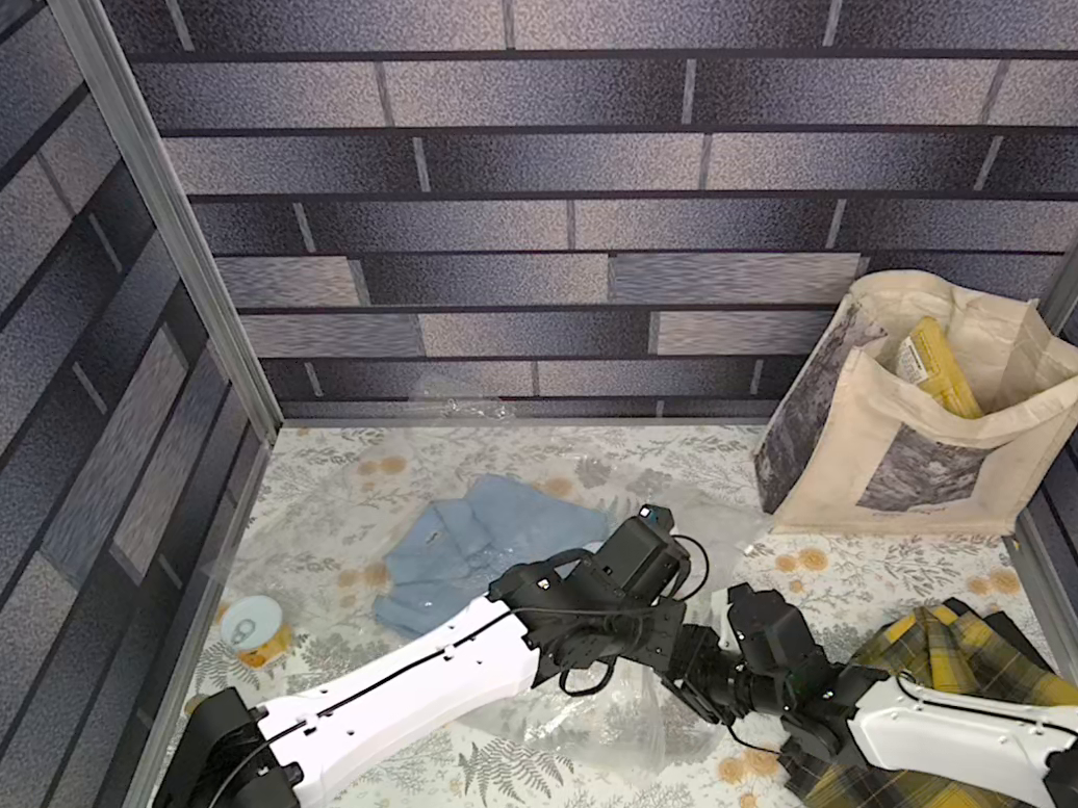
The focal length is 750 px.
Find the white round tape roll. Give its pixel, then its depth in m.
(250, 623), 0.934 m
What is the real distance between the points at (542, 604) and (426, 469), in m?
0.672
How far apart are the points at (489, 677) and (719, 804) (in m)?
0.461
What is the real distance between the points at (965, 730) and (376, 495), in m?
0.864
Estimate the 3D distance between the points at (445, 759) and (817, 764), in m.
0.427
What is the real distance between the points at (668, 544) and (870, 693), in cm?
22.2
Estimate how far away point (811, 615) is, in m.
1.013
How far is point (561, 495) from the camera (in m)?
1.137
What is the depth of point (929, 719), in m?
0.575
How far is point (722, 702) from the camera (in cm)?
77.3
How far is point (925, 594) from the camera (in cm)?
103.6
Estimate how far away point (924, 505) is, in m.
1.024
